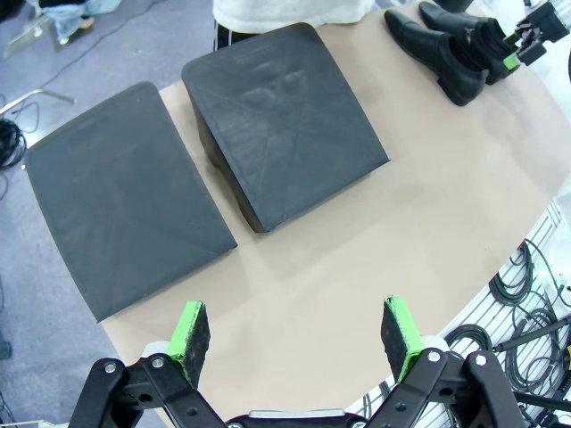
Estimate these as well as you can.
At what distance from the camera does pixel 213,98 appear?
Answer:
Approx. 39.2 centimetres
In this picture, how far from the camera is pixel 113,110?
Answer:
Approx. 36.1 centimetres
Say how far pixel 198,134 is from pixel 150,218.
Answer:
Approx. 17.3 centimetres
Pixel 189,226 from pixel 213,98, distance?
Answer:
Approx. 16.8 centimetres
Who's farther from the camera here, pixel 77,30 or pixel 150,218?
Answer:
Pixel 77,30
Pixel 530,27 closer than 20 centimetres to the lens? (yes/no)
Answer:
No
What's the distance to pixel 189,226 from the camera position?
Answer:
Approx. 38.3 centimetres
